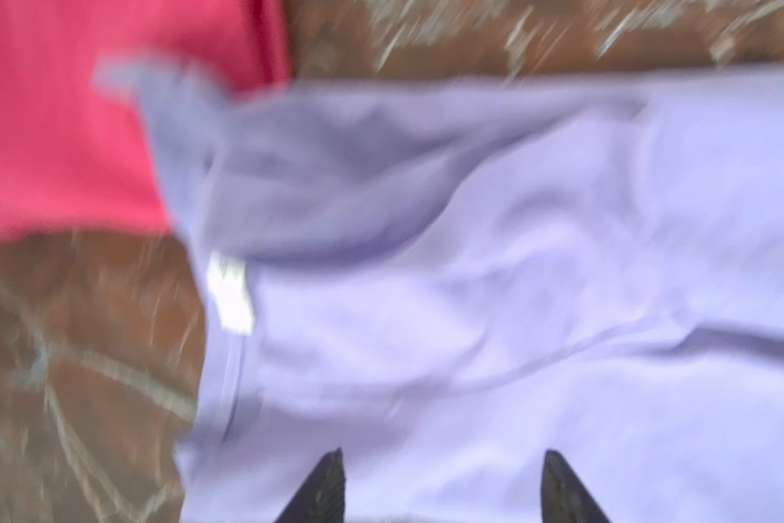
Is the gripper's right side, from the camera's view, the side facing the size tag located at 240,319?
no

Suppose two copies of the size tag located at 240,319 slid sideways at the same speed in opposite directions. Which way, left or right, is the one that exits the photo first going?
left

